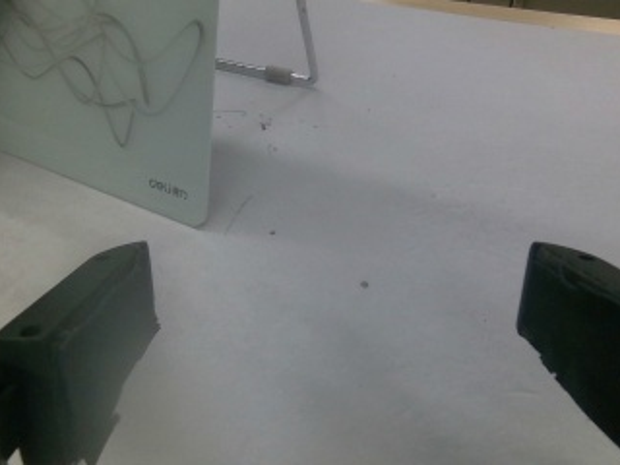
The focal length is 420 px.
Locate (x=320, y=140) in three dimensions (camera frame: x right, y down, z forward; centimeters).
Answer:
(0.6, -5.0, 22.8)

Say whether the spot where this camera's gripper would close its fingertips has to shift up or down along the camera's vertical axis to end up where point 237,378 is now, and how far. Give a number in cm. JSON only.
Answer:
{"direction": "down", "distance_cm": 3.8}

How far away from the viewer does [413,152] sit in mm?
218

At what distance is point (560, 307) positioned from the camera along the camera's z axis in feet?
0.27

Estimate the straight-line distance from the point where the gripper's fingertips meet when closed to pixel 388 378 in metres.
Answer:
0.05

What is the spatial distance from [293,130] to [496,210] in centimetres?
11.4

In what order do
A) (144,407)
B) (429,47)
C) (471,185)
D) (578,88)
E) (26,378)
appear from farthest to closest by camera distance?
(429,47)
(578,88)
(471,185)
(144,407)
(26,378)

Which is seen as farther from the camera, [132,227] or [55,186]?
[55,186]

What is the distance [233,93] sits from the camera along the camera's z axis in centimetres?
26.9

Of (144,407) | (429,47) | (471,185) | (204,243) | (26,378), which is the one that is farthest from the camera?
(429,47)

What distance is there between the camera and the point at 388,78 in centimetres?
27.8

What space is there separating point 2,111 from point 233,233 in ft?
0.50

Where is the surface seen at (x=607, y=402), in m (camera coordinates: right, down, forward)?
(0.051, 0.029, 0.073)

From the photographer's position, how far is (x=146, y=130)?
177 millimetres

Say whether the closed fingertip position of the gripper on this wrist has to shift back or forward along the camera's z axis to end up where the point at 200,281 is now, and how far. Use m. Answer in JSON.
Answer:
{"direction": "forward", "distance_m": 0.048}

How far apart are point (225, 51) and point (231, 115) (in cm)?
10.0

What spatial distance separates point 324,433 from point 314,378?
0.66 inches

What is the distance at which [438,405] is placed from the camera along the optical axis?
125 millimetres

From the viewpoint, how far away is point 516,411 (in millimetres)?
124

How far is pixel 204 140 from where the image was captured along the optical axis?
0.17 meters

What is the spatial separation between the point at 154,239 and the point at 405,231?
0.11 meters

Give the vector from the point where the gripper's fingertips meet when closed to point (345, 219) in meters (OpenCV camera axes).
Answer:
(0.010, -0.014, 0.071)

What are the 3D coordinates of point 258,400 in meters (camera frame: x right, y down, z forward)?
(-0.016, 0.051, 0.128)

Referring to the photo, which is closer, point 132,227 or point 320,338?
point 320,338

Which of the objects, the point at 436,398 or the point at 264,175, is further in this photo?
the point at 264,175

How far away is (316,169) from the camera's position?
21.0cm

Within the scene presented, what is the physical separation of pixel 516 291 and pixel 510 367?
0.103ft
